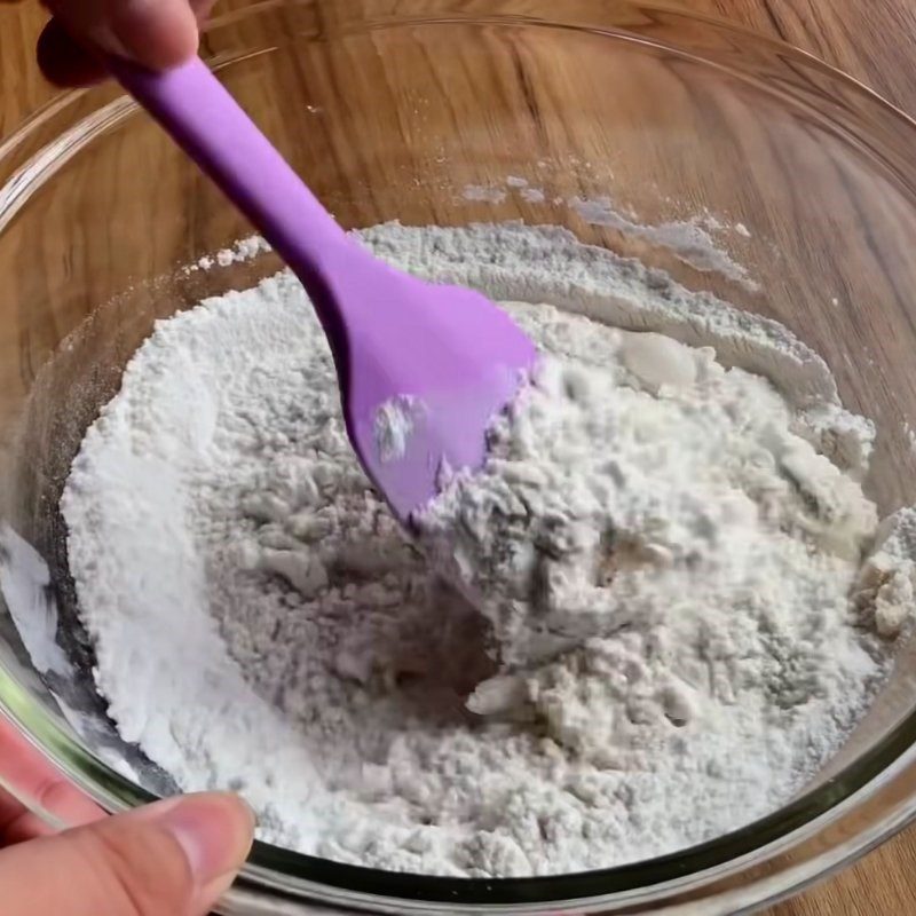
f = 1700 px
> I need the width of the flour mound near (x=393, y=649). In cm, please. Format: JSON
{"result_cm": 18.7}
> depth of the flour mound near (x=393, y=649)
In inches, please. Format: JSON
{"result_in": 15.0}
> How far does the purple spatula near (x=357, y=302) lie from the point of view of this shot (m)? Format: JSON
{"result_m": 0.362}
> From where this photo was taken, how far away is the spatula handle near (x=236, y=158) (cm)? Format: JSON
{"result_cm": 35.6}
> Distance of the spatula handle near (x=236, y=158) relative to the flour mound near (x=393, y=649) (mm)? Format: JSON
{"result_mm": 113}
